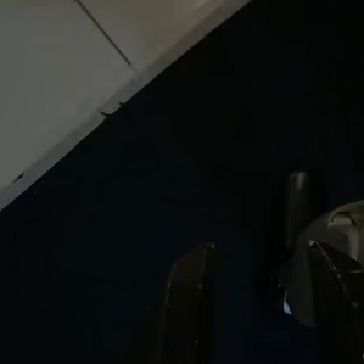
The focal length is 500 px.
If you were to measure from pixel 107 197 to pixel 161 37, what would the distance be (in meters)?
0.211

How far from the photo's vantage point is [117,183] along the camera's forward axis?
635 millimetres

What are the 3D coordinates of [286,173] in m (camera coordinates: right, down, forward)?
(0.133, -0.011, 0.620)

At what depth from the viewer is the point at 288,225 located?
22.93 inches

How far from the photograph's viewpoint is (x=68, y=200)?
640 mm

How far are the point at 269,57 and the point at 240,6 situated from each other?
0.072m

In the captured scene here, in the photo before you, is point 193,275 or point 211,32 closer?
point 193,275

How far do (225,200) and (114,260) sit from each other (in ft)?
0.528

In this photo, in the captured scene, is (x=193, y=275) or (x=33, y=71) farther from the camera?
(x=33, y=71)

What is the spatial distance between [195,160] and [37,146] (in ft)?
0.646

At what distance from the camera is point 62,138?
63.9 centimetres

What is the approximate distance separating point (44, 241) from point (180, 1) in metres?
0.344

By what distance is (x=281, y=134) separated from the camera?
620mm

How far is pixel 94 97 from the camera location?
0.637m

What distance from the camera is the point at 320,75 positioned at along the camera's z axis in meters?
0.616

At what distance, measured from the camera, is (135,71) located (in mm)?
634

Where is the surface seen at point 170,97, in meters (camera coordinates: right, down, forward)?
(-0.012, -0.104, 0.630)

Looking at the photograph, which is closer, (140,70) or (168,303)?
(168,303)

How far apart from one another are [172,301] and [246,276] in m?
0.553

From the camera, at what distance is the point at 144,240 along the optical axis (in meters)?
0.634

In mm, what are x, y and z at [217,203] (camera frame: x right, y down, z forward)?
(46, 28, 626)
